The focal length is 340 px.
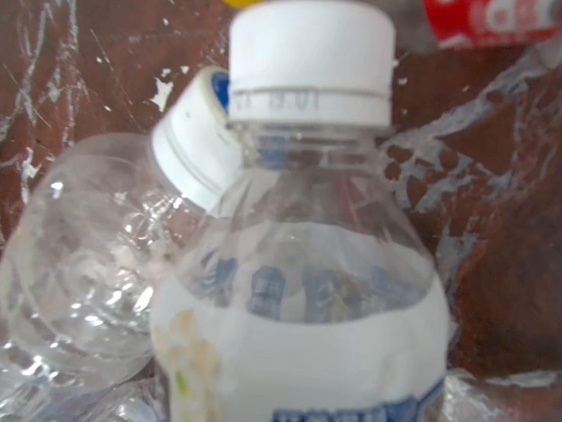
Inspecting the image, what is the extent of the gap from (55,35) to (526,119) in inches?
7.51

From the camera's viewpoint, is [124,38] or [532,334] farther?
[124,38]

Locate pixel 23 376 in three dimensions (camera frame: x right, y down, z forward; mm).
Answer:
(-84, 51, 111)

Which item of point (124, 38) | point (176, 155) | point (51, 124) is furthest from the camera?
point (51, 124)

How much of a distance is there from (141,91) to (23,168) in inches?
3.97

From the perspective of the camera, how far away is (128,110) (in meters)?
0.15

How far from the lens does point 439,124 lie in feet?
0.32

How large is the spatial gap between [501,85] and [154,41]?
12.2cm

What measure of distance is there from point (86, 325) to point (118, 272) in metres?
0.02

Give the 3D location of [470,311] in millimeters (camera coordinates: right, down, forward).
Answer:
(57, 28, 99)

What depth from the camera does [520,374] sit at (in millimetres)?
95

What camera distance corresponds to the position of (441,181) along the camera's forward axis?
0.10 metres

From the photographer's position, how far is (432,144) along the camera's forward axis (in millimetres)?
99

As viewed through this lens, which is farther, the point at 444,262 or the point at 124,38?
the point at 124,38

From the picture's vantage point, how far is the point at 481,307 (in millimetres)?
98

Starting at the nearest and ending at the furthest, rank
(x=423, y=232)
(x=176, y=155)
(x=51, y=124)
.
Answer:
(x=176, y=155), (x=423, y=232), (x=51, y=124)

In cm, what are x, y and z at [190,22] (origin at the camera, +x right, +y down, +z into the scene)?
(-3.3, -6.3, 13.1)

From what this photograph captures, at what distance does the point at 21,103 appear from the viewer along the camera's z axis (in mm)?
187

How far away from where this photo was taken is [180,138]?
0.08 metres

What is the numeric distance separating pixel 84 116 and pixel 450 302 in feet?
0.56

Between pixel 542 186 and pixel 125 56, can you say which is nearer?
pixel 542 186

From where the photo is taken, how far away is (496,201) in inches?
3.66
